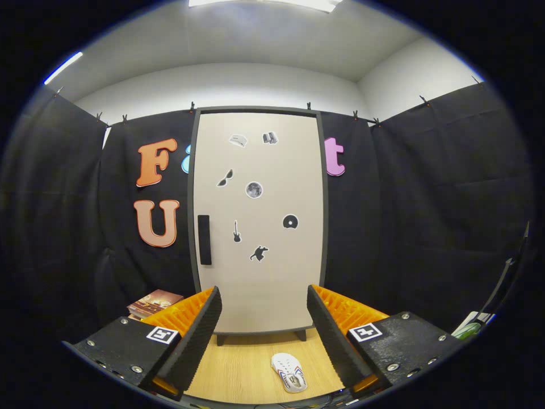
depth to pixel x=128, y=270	0.871 m
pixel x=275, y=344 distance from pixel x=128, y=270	1.030 m
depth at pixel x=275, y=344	0.501 m
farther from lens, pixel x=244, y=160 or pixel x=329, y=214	pixel x=329, y=214
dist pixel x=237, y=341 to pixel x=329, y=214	0.917 m
